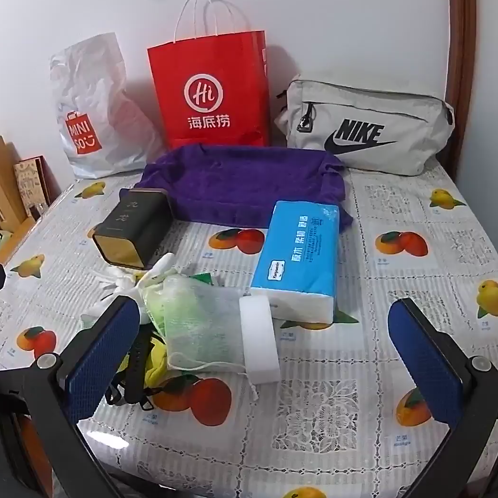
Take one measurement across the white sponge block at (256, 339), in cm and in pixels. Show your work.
Actual size: about 3.0 cm
Edges: (242, 341), (275, 337)
Size in pixels = sqrt((275 - 242)^2 + (341 - 337)^2) = 33 px
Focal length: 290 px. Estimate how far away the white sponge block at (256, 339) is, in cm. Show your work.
Distance = focal length * actual size / size in pixels = 290 * 3.0 / 33 = 26.4 cm
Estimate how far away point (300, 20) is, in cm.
56.7
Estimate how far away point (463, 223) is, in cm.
42.6
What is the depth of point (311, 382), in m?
0.259
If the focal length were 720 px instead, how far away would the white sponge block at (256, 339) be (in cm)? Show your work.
Distance = focal length * actual size / size in pixels = 720 * 3.0 / 33 = 65.5 cm
